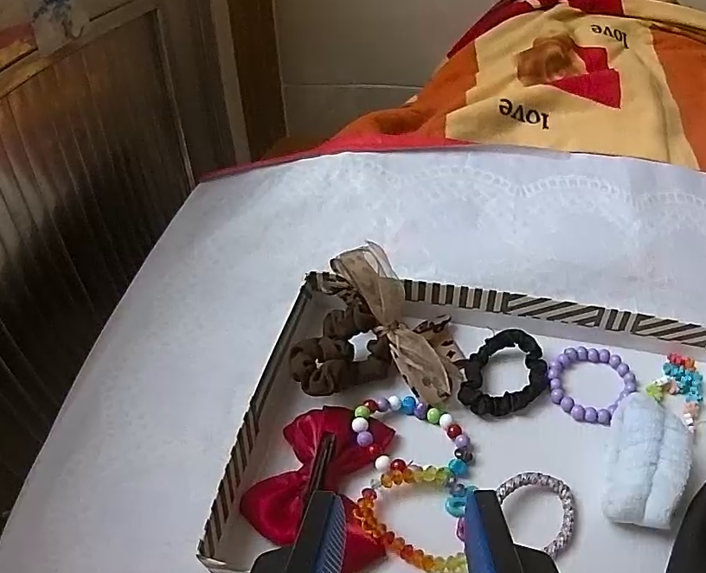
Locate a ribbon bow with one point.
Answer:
(372, 334)

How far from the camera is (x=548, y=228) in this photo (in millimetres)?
433

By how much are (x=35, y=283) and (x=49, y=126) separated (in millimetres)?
150

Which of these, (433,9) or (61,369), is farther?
(433,9)

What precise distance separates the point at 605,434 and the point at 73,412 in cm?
37.8

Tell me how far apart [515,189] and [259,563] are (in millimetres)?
427

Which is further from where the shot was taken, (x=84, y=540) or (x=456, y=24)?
(x=456, y=24)

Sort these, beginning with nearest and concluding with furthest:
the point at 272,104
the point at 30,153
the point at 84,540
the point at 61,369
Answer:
the point at 84,540 → the point at 30,153 → the point at 61,369 → the point at 272,104

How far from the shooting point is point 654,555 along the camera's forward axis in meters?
0.25

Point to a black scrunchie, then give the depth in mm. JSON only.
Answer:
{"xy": [496, 383], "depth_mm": 351}

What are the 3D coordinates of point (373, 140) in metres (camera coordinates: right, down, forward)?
(0.017, -0.141, 0.499)

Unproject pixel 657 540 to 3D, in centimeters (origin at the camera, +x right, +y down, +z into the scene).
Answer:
(18.1, 14.7, 25.3)

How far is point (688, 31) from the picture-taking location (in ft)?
1.84

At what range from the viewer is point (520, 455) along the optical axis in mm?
307

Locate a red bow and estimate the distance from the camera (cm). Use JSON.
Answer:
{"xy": [311, 473], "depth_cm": 28.6}

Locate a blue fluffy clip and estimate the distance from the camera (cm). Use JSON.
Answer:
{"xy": [647, 473], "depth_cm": 25.2}

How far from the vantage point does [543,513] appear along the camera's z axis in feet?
0.90

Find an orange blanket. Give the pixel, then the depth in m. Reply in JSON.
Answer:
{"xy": [623, 74], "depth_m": 0.515}

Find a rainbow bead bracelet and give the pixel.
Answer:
[406,525]

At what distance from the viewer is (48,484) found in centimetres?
30.5

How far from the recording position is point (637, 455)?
261mm

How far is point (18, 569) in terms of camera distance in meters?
0.26

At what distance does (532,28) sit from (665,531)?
58.3 cm
